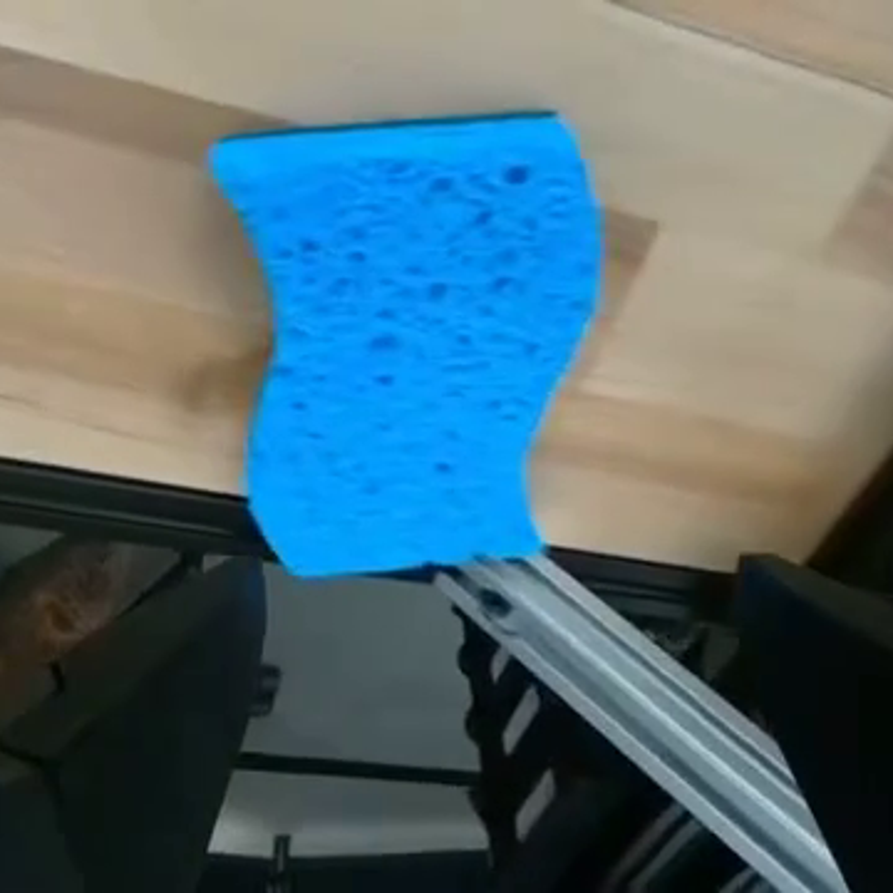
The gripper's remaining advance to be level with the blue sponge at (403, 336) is seven centimetres.
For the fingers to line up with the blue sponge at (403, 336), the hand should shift two centimetres to the left.
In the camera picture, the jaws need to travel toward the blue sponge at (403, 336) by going up.
